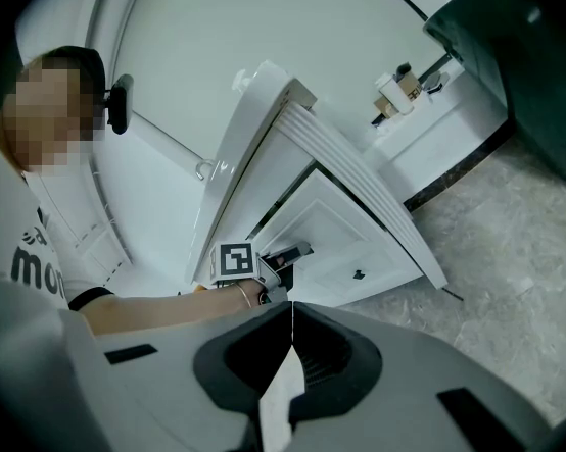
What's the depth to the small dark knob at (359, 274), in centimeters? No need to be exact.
It's 42 cm away.
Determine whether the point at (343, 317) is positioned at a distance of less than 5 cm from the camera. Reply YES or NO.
NO
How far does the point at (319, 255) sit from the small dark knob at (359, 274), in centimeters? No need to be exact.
Around 15 cm, point to point.
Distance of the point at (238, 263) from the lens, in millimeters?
Looks like 243 mm.
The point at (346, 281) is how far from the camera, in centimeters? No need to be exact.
Roughly 47 cm from the viewpoint.
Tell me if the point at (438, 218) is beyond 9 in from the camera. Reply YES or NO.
YES
